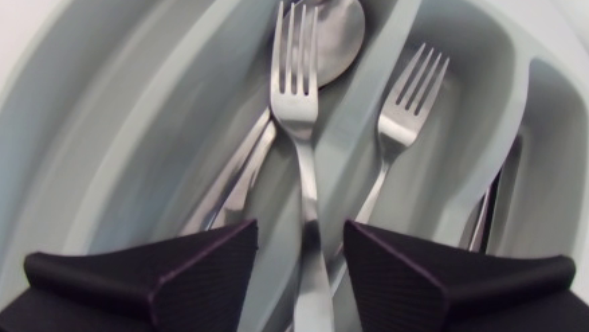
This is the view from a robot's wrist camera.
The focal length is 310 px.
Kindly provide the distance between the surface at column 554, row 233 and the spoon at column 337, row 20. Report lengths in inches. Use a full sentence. Taking depth into account, the surface at column 554, row 233 and the spoon at column 337, row 20 are 6.2 inches apart.
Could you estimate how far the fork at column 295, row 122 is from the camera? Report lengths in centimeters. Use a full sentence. The camera sees the fork at column 295, row 122 at a depth of 13.4 centimeters.
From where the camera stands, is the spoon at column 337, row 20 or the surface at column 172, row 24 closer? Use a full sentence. Of the spoon at column 337, row 20 and the surface at column 172, row 24, nearest the camera position is the spoon at column 337, row 20.
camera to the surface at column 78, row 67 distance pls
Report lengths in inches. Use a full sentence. The camera is separated from the surface at column 78, row 67 by 5.8 inches.
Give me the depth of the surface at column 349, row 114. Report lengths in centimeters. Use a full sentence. The camera sees the surface at column 349, row 114 at a depth of 11.8 centimeters.
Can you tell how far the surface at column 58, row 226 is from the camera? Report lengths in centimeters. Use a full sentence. Relative to the camera, the surface at column 58, row 226 sits at a depth of 13.0 centimeters.
